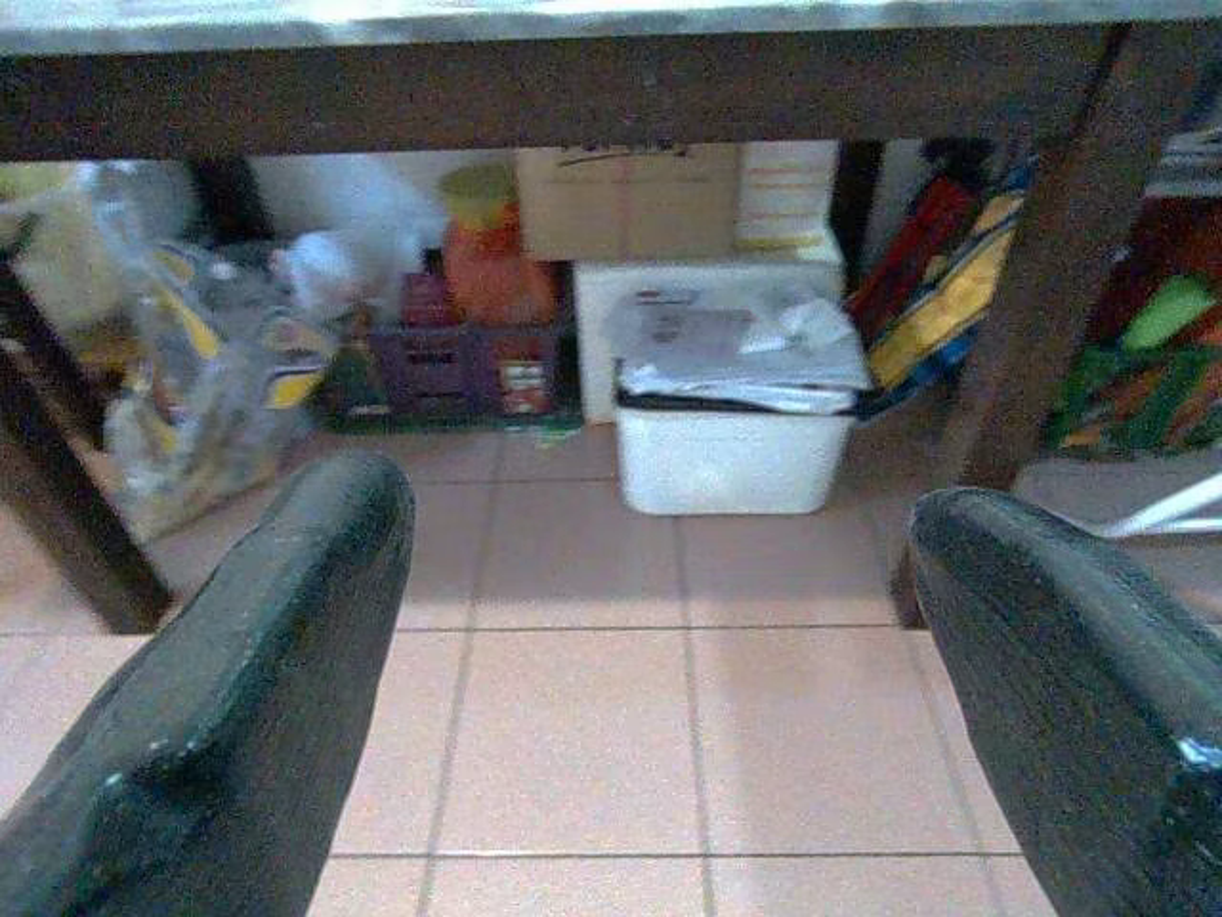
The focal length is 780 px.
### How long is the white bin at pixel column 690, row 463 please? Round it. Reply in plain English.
It measures roughly 0.28 metres.

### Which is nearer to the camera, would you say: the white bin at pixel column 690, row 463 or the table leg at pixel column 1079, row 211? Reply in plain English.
The table leg is closest.

